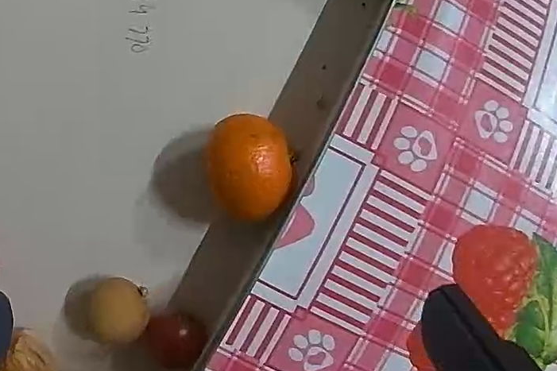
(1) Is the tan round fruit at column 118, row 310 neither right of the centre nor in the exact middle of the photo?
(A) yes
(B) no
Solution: A
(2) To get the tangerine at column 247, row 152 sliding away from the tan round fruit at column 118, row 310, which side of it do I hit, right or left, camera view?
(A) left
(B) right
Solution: A
